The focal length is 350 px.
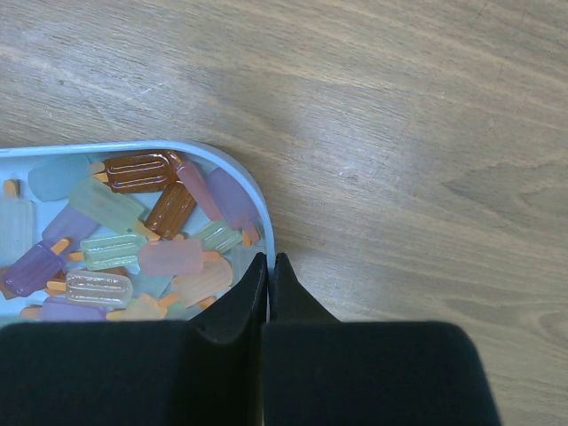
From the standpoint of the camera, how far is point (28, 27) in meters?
0.14

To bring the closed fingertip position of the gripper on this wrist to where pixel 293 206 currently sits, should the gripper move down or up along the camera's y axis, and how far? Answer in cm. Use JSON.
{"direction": "up", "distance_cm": 2.4}

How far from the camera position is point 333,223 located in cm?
17.0

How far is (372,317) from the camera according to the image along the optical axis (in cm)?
18.4

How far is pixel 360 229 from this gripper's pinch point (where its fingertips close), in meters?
0.05

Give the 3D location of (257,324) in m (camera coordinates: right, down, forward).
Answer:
(-0.007, 0.025, 0.079)

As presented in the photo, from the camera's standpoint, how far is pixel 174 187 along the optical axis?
0.493ft

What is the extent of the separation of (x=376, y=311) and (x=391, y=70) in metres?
0.12

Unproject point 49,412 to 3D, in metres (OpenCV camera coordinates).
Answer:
(-0.020, 0.017, 0.029)

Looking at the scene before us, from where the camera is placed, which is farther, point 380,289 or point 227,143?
point 380,289

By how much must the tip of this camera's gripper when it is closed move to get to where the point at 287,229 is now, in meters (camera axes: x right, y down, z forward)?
(0.006, -0.013, 0.019)

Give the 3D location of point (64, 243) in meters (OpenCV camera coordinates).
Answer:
(-0.099, 0.013, 0.153)

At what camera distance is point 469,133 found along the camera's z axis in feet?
0.54

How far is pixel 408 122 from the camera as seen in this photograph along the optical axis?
16.1 centimetres

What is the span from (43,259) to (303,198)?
12.1 cm

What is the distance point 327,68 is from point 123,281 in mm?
133

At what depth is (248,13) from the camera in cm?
14.5

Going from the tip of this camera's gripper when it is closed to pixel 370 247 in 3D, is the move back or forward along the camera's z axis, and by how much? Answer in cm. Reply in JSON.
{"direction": "forward", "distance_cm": 2.5}

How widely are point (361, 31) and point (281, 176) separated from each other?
0.07 meters

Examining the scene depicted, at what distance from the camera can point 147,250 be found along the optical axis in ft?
0.51

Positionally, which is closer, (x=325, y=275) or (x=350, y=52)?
(x=350, y=52)

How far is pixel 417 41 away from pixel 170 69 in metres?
0.11

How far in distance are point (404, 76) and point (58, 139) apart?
156 millimetres

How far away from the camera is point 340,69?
153mm

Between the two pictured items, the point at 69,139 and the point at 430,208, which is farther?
the point at 430,208
